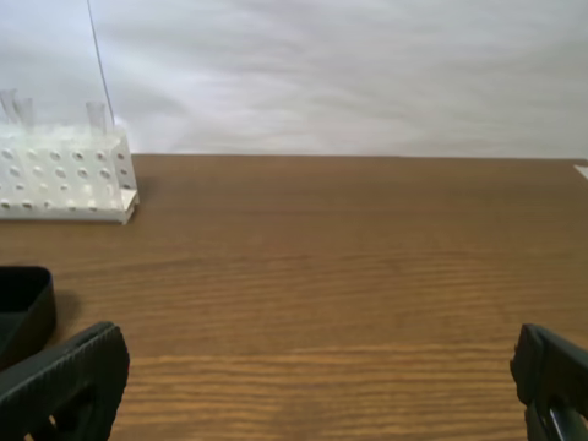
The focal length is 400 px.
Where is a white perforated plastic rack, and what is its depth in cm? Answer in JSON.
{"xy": [47, 172], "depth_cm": 41.2}
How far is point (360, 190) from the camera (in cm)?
54.8
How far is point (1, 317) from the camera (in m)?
0.322
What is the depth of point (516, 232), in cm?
47.9
